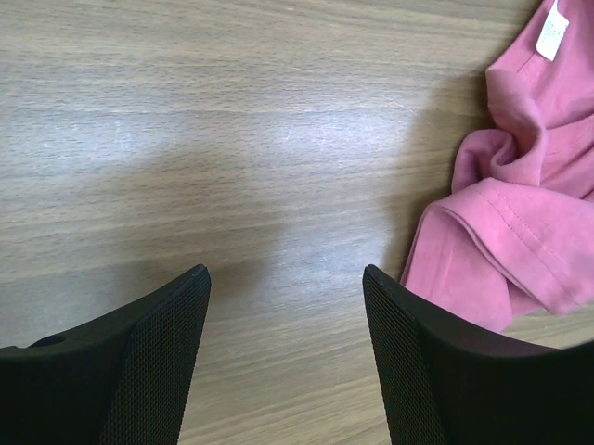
Give the depth of pixel (454, 254) relative to the camera. In inches, please. -> 7.7 inches or so.
Give the depth of pixel (200, 24) relative to the camera. In inches, please. -> 6.4 inches or so.
Give the depth of pixel (190, 308) relative to the camera. In inches, please. -> 4.9 inches or so.
Give the depth of pixel (264, 260) relative to the camera. In inches, please. -> 7.5 inches or so.
Give the depth of pixel (552, 277) relative to the camera. In inches, please. -> 7.5 inches or so.
Give the depth of pixel (68, 47) relative to the camera. In inches, please. -> 5.8 inches or so.
i need the depth for pixel (126, 158)
In inches, please. -> It's roughly 6.4 inches from the lens.
